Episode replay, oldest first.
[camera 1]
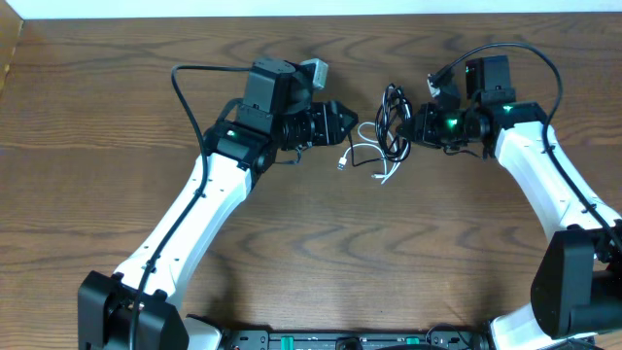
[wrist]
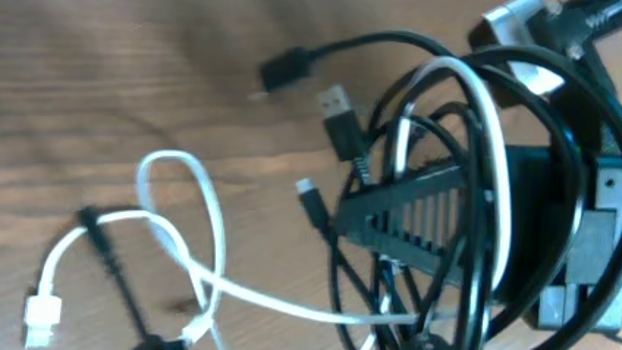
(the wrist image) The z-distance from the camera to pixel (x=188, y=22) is 35.3 centimetres.
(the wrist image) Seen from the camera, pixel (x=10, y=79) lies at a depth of 26.4 centimetres.
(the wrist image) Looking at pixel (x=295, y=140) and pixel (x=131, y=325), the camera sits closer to pixel (x=131, y=325).
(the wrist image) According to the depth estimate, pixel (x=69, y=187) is 27.4 centimetres from the camera.
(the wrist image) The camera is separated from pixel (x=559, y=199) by 18.8 centimetres.
